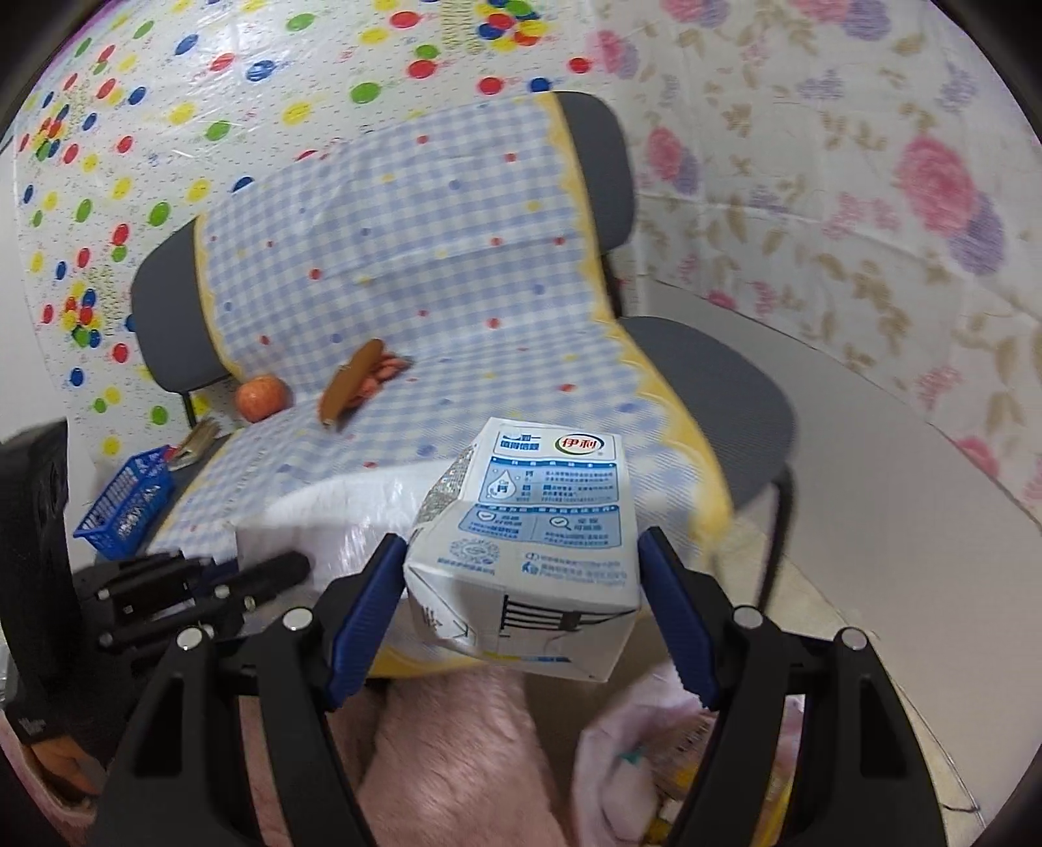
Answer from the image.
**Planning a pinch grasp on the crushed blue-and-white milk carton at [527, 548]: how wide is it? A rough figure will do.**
Maybe 7 centimeters.

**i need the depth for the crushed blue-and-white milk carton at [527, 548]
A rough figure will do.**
Estimated at 11 centimeters.

